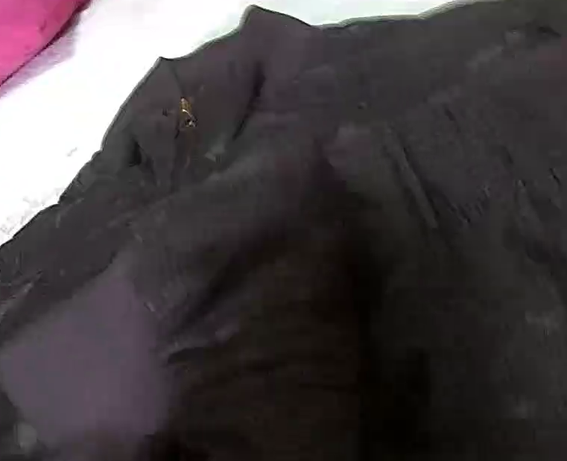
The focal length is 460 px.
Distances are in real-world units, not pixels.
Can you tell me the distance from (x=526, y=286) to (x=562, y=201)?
0.103 feet

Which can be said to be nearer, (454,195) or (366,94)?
(454,195)

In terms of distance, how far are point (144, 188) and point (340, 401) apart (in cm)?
18.4

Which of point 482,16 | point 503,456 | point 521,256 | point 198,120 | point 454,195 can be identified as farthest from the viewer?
point 198,120

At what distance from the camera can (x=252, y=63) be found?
278 millimetres

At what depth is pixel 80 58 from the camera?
0.451m

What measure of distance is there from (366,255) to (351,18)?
20.6cm

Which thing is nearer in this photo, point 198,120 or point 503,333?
point 503,333

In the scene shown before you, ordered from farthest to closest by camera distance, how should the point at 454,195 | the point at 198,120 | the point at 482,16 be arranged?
the point at 198,120 → the point at 482,16 → the point at 454,195

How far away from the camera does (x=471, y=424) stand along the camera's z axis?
0.110 metres

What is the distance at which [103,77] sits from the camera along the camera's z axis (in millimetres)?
439

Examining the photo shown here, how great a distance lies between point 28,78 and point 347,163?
0.455 metres

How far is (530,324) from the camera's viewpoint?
0.115 meters

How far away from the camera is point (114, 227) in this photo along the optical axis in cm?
25.1

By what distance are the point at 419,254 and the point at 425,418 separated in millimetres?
54

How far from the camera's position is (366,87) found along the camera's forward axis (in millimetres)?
208

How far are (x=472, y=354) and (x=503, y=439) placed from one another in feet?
0.086

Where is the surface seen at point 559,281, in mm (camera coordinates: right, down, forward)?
(80, 11, 115)

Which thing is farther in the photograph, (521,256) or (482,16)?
(482,16)

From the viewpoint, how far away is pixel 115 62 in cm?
44.2

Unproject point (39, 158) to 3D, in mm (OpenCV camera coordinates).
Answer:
(-271, -93, 464)

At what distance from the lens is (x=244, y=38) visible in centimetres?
30.7

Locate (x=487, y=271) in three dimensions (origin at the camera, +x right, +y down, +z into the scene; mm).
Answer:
(62, 10, 130)
